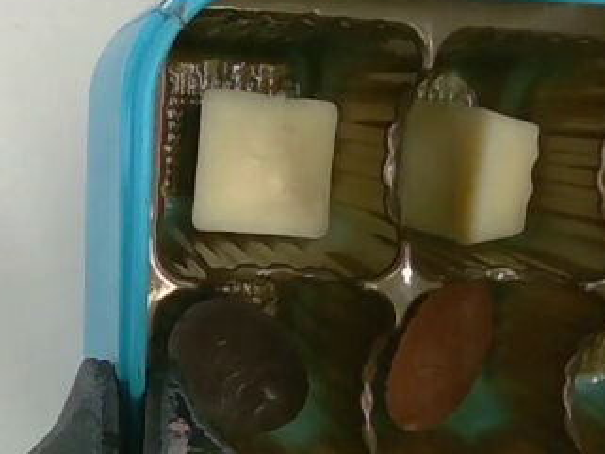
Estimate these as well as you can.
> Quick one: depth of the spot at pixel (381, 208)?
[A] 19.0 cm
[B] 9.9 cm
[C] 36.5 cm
[A] 19.0 cm
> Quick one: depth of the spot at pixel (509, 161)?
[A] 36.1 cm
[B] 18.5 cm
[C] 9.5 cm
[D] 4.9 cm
[B] 18.5 cm
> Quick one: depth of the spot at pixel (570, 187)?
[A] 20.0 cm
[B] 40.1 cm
[A] 20.0 cm
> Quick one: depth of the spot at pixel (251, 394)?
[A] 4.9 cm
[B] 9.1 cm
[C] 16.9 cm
[C] 16.9 cm
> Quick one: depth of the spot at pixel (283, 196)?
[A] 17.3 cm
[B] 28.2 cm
[A] 17.3 cm
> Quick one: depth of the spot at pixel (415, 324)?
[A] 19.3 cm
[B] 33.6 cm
[A] 19.3 cm
